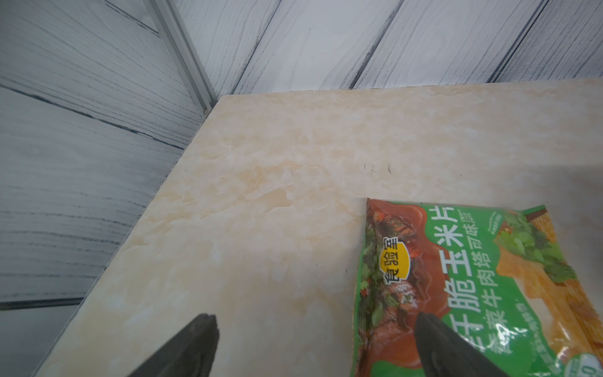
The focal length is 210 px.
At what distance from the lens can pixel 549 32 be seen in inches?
11.90

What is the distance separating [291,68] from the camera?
340 mm

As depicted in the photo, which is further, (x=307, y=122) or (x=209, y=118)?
(x=209, y=118)

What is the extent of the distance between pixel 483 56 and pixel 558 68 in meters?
0.12

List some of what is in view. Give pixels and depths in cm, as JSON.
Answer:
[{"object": "green snack packet", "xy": [457, 286], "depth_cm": 12.7}]

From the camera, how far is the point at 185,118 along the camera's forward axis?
0.38 m

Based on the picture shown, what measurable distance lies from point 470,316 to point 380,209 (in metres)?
0.08

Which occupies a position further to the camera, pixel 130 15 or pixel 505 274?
pixel 130 15

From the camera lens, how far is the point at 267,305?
166 mm

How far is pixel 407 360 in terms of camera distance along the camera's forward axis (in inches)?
4.49

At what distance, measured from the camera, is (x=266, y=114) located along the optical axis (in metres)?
0.34

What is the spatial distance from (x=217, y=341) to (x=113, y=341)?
129 mm

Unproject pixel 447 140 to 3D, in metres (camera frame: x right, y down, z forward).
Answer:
(0.170, -0.064, 0.257)

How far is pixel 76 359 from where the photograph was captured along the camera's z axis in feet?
0.50

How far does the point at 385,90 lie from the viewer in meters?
0.35

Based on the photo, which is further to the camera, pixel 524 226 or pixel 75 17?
pixel 75 17

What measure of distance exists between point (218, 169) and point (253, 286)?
0.15 m

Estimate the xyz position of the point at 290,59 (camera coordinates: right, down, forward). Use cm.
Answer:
(-2.7, -20.3, 33.3)
